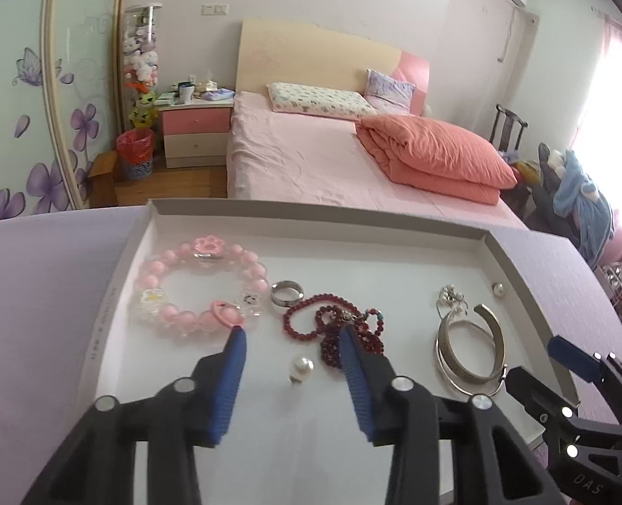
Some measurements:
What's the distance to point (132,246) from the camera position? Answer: Roughly 15.4 centimeters.
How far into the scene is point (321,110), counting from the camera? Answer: Roughly 146.5 centimeters.
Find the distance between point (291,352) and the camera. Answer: Roughly 15.4 centimeters.
